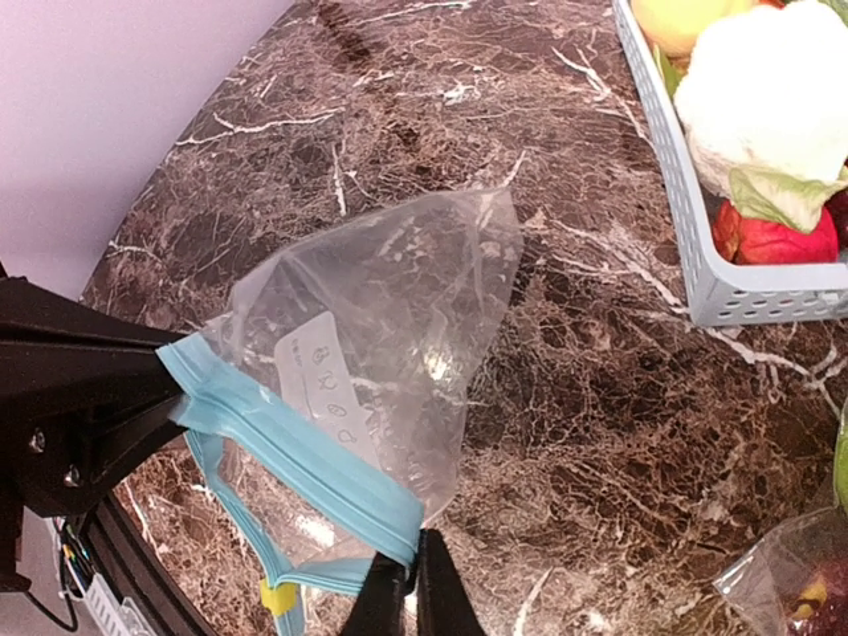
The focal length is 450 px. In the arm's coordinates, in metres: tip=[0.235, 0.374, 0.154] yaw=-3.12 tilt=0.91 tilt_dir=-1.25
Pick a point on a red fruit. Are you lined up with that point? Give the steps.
Red fruit: at (746, 241)
Spot straight below the gripper: (513, 521)
Offset right in the image ≈ 0.130 m
Offset up in the image ≈ 0.108 m
Image right, in the arm's axes = (cos(yaw), sin(yaw)) = (cos(-3.12), sin(-3.12)) = (-1.000, -0.022)
Image up, in the arm's axes = (-sin(yaw), cos(yaw)) = (0.022, -1.000)
Move = offset right * image right + offset up * image up = 0.130 * (-1.000, -0.022) + 0.108 * (0.022, -1.000) = (-0.128, -0.111) m
Target = tip + move = (0.235, 0.374) + (-0.128, -0.111) = (0.107, 0.263) m
Length of the move = sqrt((-0.128)^2 + (-0.111)^2) = 0.169 m
Lined up (within 0.02 m)? 0.169 >= 0.02, so no
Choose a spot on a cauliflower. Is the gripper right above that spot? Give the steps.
Cauliflower: at (761, 98)
Spot straight below the gripper: (513, 521)
Offset right in the image ≈ 0.130 m
Offset up in the image ≈ 0.130 m
Image right, in the arm's axes = (cos(yaw), sin(yaw)) = (cos(-3.12), sin(-3.12)) = (-1.000, -0.022)
Image up, in the arm's axes = (-sin(yaw), cos(yaw)) = (0.022, -1.000)
Move = offset right * image right + offset up * image up = 0.130 * (-1.000, -0.022) + 0.130 * (0.022, -1.000) = (-0.127, -0.133) m
Target = tip + move = (0.235, 0.374) + (-0.127, -0.133) = (0.108, 0.241) m
Length of the move = sqrt((-0.127)^2 + (-0.133)^2) = 0.184 m
Lined up (within 0.02 m)? 0.184 >= 0.02, so no
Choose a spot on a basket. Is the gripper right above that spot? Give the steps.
Basket: at (720, 301)
Spot straight below the gripper: (513, 521)
Offset right in the image ≈ 0.114 m
Offset up in the image ≈ 0.088 m
Image right, in the arm's axes = (cos(yaw), sin(yaw)) = (cos(-3.12), sin(-3.12)) = (-1.000, -0.022)
Image up, in the arm's axes = (-sin(yaw), cos(yaw)) = (0.022, -1.000)
Move = offset right * image right + offset up * image up = 0.114 * (-1.000, -0.022) + 0.088 * (0.022, -1.000) = (-0.112, -0.091) m
Target = tip + move = (0.235, 0.374) + (-0.112, -0.091) = (0.123, 0.283) m
Length of the move = sqrt((-0.112)^2 + (-0.091)^2) = 0.144 m
Lined up (within 0.02 m)? 0.144 >= 0.02, so no
